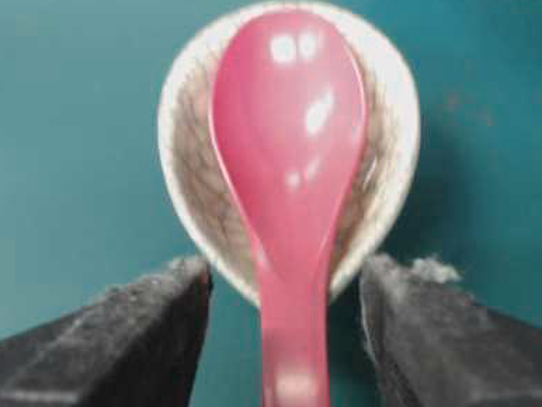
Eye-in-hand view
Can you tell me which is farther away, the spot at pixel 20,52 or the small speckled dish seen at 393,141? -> the spot at pixel 20,52
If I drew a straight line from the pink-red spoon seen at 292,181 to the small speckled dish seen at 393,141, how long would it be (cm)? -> 2.7 centimetres
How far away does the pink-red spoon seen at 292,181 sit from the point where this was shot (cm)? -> 22.3 centimetres
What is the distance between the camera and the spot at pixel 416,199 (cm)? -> 24.2 centimetres
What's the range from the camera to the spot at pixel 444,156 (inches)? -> 9.9 inches
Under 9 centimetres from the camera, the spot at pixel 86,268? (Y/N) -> N
